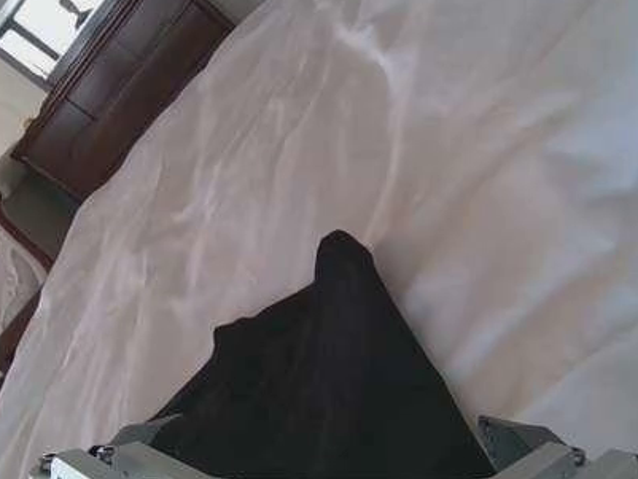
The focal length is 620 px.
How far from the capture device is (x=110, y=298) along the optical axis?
0.819 meters

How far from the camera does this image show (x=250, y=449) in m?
0.370

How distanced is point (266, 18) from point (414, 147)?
924mm

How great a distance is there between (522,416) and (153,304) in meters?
0.480

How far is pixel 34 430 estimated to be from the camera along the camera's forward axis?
0.724m

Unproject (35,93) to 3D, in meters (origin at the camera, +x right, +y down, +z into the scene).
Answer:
(-1.456, -0.749, 3.210)

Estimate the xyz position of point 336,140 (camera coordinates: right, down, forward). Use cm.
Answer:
(1.5, -8.8, 57.2)

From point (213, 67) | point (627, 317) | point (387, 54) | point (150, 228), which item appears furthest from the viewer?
point (213, 67)

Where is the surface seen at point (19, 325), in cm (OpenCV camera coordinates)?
(-83.2, 24.0, 169.3)

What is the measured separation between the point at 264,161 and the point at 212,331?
24.0 centimetres

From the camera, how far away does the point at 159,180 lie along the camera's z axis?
102.2cm

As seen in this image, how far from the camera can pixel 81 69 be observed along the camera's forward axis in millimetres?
2789

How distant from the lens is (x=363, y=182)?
499 mm

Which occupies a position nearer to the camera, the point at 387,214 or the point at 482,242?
the point at 482,242

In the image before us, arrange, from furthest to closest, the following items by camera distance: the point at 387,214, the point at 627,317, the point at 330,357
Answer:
the point at 387,214
the point at 330,357
the point at 627,317

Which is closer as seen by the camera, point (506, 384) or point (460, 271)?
point (506, 384)

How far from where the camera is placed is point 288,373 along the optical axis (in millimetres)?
398

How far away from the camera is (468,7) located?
519 millimetres

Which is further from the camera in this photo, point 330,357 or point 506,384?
point 330,357

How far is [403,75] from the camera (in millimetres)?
542

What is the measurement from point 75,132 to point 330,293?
2.805m

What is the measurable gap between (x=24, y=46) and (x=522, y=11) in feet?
10.426

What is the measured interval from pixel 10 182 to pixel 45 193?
304mm
